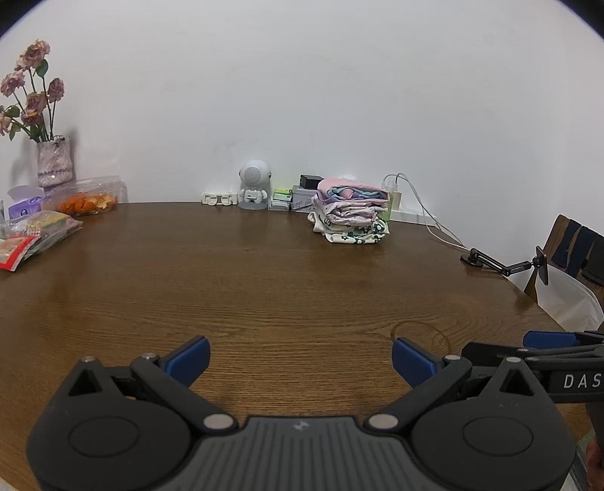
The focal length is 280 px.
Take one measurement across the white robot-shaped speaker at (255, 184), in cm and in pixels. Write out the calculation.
Actual size ≈ 7.2 cm
Endpoints: (241, 183), (267, 185)
Apparent size = √((267 − 241)² + (185 − 183)²) = 26 px
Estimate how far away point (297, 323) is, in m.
0.317
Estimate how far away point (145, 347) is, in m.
0.249
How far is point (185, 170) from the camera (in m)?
0.735
